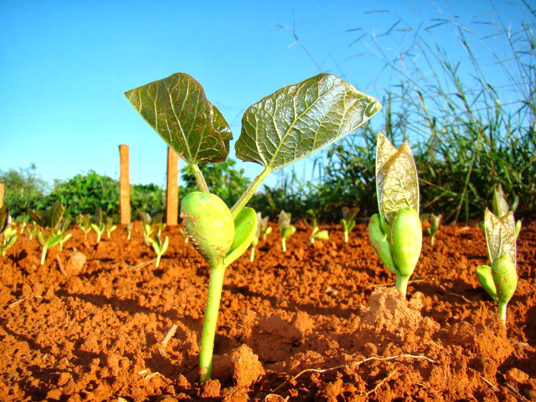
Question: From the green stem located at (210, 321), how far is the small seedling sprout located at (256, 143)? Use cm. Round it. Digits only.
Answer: 7

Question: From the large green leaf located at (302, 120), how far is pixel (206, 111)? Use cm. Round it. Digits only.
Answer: 4

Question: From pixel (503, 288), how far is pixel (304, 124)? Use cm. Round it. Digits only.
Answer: 14

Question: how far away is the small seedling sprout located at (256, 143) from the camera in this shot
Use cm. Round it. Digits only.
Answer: 19

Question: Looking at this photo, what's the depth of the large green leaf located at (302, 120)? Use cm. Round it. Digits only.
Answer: 19

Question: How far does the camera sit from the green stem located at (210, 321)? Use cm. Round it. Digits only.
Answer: 18

